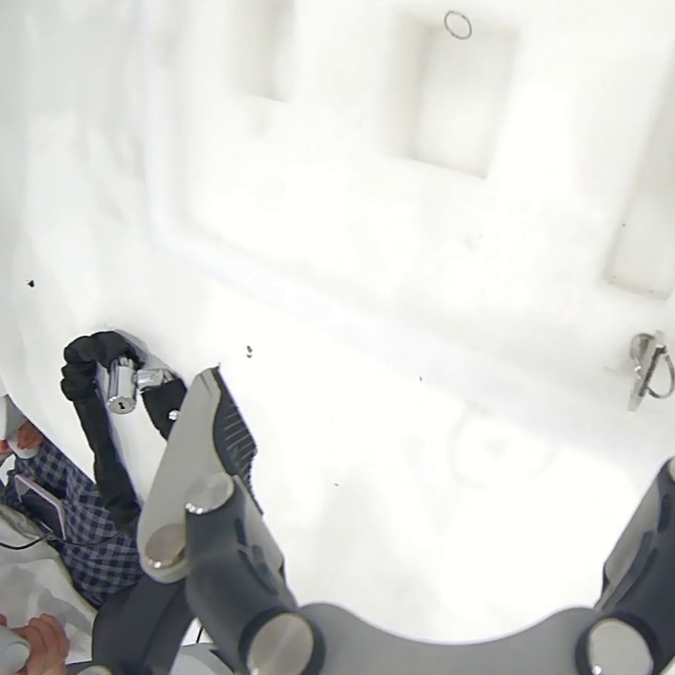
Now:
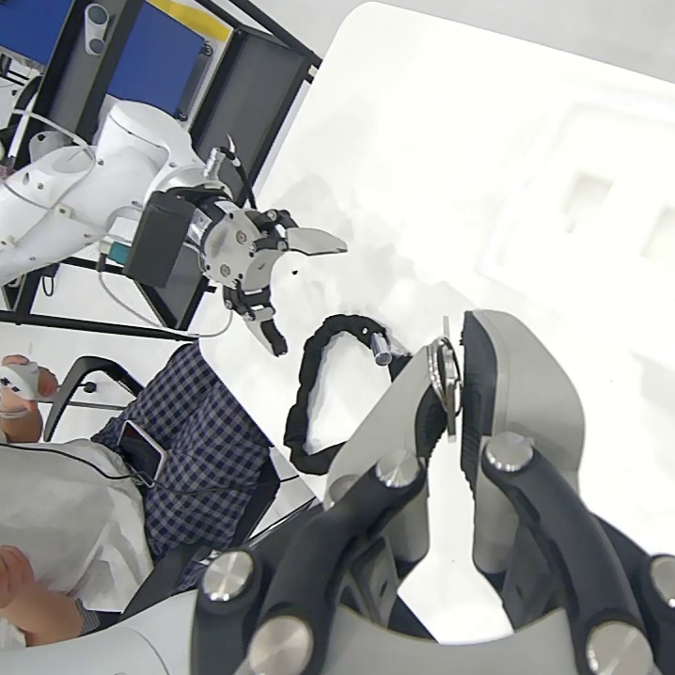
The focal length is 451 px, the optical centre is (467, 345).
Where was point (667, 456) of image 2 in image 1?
[548, 496]
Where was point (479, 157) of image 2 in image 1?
[134, 27]
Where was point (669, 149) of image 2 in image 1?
out of view
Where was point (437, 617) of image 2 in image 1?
out of view
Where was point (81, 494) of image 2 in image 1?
out of view
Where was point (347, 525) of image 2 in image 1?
on the gripper
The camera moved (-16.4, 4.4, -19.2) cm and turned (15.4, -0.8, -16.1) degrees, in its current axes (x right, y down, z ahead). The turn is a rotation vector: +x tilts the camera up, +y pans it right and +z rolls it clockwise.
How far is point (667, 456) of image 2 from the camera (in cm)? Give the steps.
Same point in image 1: (548, 496)
Lens distortion: small
Corrected for the turn = (548, 496) rotated by (-15.4, 0.8, 16.1) degrees = (496, 669)
Parallax in y = 669 - 456 = 213 px
Pixels from centre = 669 - 345 = 324 px
Depth = (focal length · move down - pixels from centre · move ahead) / parallax = (451 · 4.4 - 324 · (-19.2)) / 213 = (1984.4 - (-6220.8)) / 213 = 8205.2 / 213 = 38.5 cm
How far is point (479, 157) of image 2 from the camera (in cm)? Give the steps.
Same point in image 1: (134, 27)
Lens distortion: too large to triangulate
Estimated depth ≈ 50.6 cm
